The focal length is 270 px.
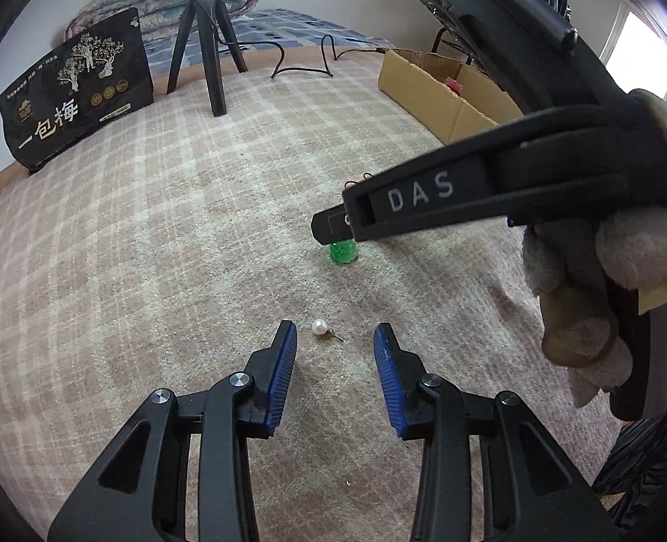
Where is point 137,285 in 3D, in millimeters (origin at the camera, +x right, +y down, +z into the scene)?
(-123, 10, 135)

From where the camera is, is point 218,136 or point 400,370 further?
point 218,136

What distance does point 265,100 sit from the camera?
25.0 centimetres

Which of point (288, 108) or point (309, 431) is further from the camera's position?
point (288, 108)

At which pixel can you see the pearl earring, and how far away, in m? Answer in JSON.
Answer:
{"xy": [320, 327], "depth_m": 0.140}

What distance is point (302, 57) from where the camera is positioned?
1.121 ft

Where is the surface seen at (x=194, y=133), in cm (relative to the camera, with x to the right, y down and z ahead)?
(-13.7, -13.3, 21.0)

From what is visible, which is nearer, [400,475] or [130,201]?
[400,475]

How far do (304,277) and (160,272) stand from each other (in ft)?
0.303

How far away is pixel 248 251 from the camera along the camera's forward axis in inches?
6.22

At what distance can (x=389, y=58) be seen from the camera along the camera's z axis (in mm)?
250

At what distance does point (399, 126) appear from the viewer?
0.254 meters

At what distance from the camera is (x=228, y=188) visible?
18.0 centimetres

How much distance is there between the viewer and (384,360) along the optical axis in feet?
0.316

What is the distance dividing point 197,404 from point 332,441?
0.076 metres

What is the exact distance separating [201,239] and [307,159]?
0.107 m

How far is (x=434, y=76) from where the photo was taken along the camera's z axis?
31.4 cm

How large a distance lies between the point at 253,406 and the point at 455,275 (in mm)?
153
